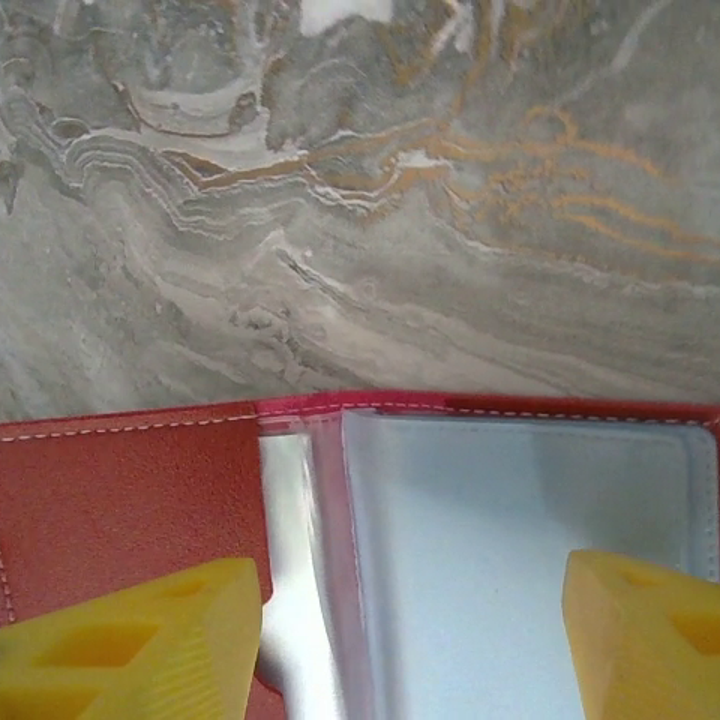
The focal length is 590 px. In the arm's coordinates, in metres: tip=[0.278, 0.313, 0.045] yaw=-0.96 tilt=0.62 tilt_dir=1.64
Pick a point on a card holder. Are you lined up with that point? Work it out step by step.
Card holder: pixel (524, 510)
Going straight down, the gripper lands at: (474, 527)
Gap right in the picture ≈ 0.009 m
Gap up in the picture ≈ 0.005 m
Picture right, in the arm's axes = (cos(yaw), sin(yaw)) = (cos(-0.96), sin(-0.96)) = (0.574, -0.819)
Picture up, in the arm's axes = (-sin(yaw), cos(yaw)) = (0.819, 0.574)
Move = gap right · picture right + gap up · picture up = 0.009 · (0.574, -0.819) + 0.005 · (0.819, 0.574) = (0.009, -0.005) m
Goal = tip + move = (0.278, 0.313) + (0.009, -0.005) = (0.287, 0.308) m
Distance to move = √(0.009² + (-0.005)²) = 0.010 m
Lined up (within 0.02 m)? 0.010 < 0.02, so yes
